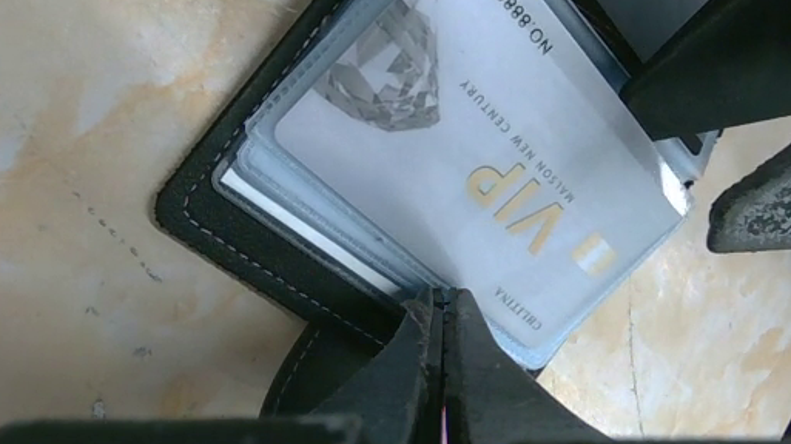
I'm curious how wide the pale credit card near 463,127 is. 5.7 centimeters.
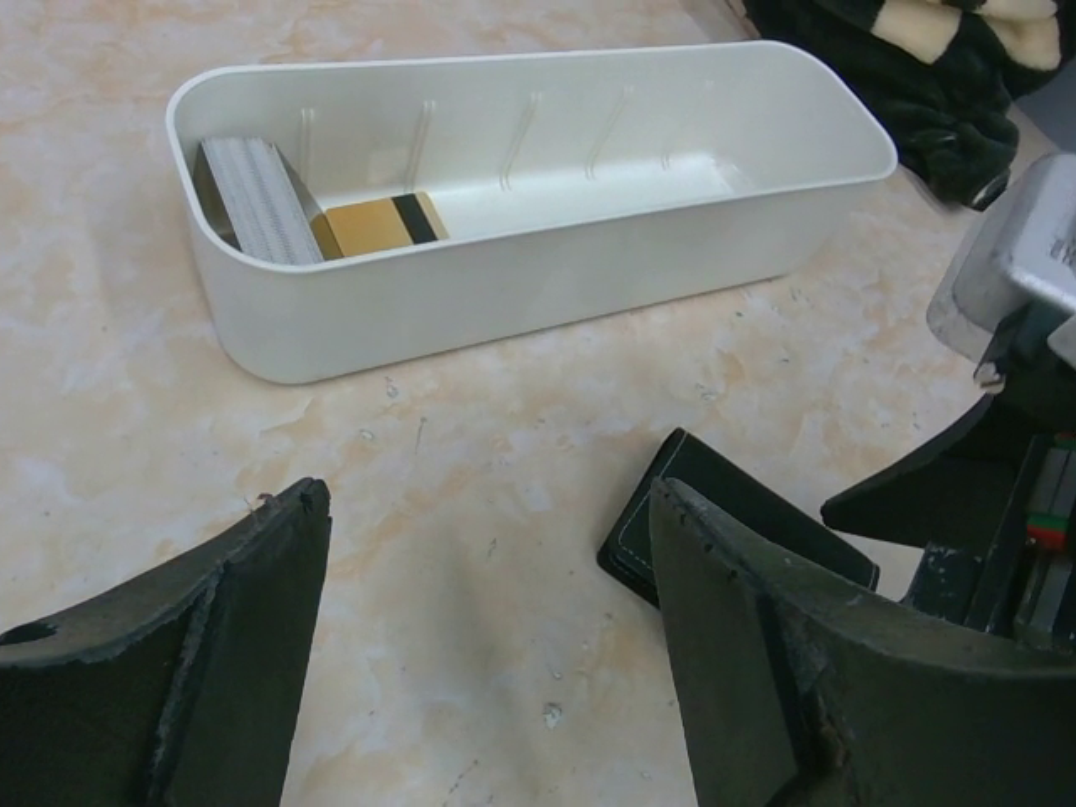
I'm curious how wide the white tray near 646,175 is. 12.1 centimeters.
